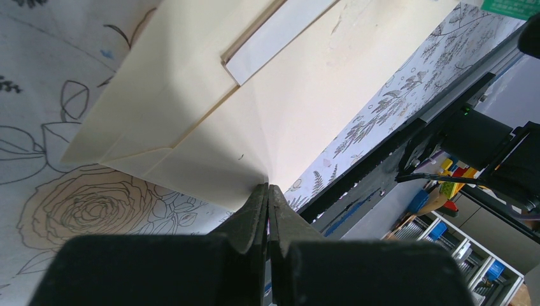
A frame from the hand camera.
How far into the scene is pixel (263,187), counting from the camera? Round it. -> Roughly 14 centimetres.
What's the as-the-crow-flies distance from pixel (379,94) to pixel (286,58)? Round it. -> Roughly 10 centimetres.
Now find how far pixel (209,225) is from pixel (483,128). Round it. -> Roughly 35 centimetres.
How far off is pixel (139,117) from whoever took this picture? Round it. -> Roughly 8 centimetres.
